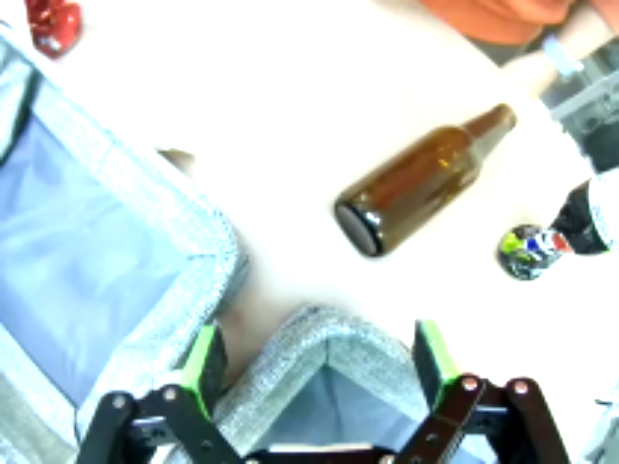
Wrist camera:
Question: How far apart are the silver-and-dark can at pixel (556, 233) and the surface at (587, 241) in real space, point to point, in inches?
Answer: 1.3 inches

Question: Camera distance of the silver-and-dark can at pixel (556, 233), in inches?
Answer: 8.7 inches

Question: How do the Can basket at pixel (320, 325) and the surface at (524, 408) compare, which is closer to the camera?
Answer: the surface at (524, 408)

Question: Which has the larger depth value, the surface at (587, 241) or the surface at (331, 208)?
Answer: the surface at (331, 208)

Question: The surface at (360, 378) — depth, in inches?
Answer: 9.5 inches

